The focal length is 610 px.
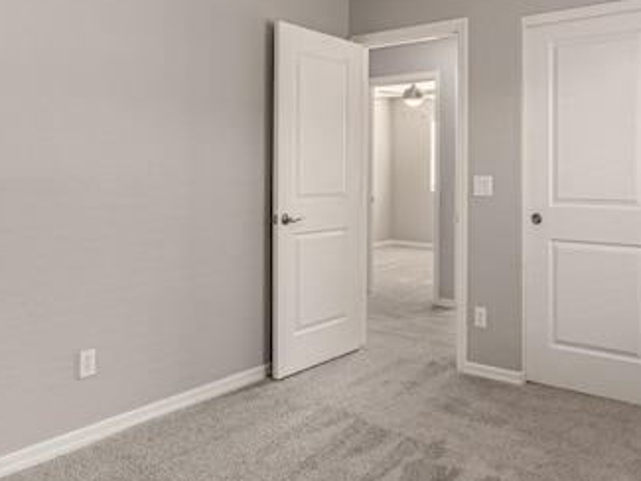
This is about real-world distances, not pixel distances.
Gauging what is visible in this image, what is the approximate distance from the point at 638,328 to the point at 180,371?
7.69 ft

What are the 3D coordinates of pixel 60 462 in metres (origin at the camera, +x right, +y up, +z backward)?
(-1.04, -0.89, -2.74)

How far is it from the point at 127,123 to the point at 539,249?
225cm

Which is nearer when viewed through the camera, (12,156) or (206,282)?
(12,156)

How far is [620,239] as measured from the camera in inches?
120

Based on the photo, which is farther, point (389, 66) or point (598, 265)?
point (389, 66)

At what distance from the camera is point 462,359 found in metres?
3.67

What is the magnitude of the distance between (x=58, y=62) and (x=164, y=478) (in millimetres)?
1754

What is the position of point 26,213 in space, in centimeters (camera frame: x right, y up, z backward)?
(-118, 12, -263)

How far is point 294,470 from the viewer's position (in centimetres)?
255

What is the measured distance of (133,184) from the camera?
2.96m

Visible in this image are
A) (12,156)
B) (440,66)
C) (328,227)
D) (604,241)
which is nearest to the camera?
(12,156)

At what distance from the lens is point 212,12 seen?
3.21 metres

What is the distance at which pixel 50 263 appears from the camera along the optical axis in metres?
2.71

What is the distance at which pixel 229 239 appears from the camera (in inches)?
135

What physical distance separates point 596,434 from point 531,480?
579 mm

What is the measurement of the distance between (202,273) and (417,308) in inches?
101

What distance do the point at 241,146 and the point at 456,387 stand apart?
179cm

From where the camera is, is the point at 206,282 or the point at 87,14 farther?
the point at 206,282

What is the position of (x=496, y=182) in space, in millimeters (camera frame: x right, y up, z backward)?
(1026, 341, -3432)

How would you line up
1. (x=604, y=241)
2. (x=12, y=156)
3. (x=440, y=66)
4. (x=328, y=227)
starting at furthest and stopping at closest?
(x=440, y=66) > (x=328, y=227) > (x=604, y=241) > (x=12, y=156)

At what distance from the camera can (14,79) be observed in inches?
99.8

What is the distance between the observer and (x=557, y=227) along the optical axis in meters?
3.26
